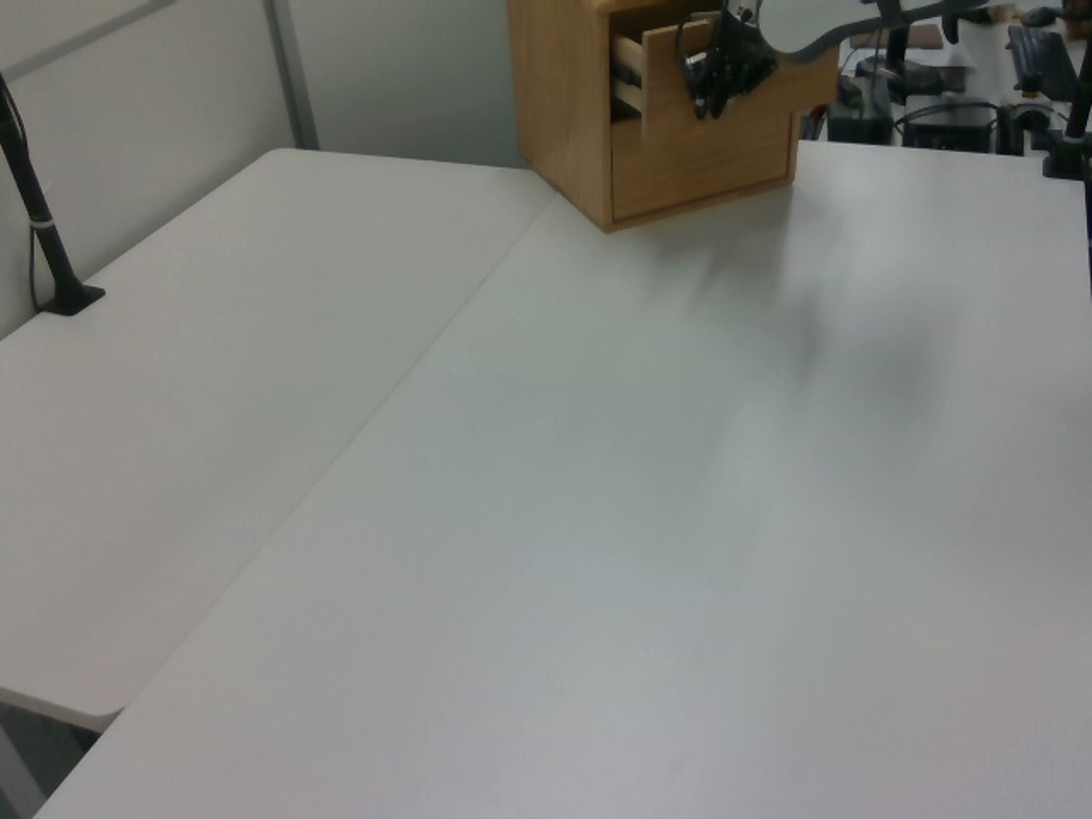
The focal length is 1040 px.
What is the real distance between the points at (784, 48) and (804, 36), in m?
0.03
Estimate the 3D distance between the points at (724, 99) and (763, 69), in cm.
6.3
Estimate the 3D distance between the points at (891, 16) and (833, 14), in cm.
5.9
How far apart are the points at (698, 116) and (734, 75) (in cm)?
7.9
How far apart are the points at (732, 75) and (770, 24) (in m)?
0.25
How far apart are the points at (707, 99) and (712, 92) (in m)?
0.01
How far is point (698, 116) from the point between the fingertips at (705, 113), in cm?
1.8
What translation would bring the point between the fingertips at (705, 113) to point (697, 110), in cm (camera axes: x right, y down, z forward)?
-1.5, 0.2, -2.3
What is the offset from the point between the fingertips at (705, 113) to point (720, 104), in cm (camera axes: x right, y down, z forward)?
1.7, -0.5, -2.3
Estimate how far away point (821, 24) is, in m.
1.06
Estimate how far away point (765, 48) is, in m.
1.27
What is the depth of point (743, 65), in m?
1.31
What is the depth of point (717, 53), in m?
1.29
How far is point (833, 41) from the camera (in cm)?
107.4
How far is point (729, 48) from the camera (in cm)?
126.8
